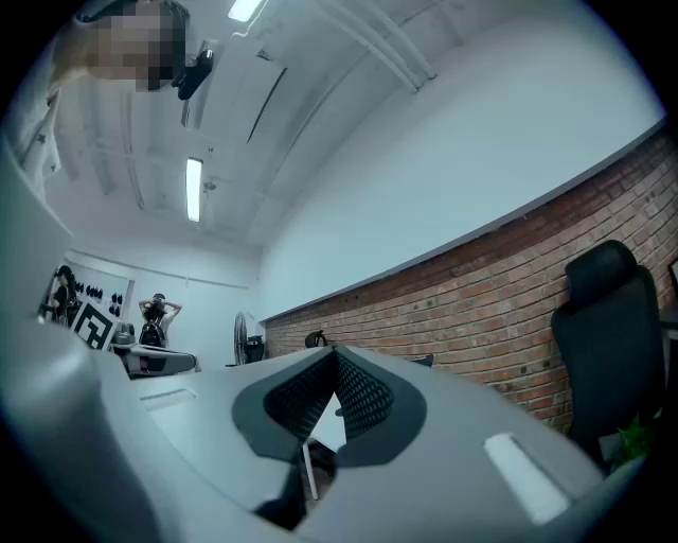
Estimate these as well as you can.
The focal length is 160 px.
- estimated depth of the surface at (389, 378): 6.9 cm
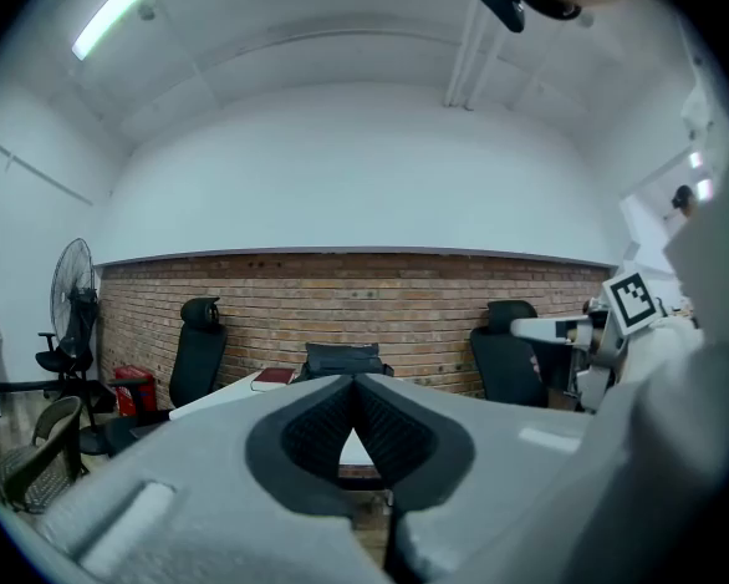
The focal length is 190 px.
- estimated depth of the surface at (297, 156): 97.6 cm
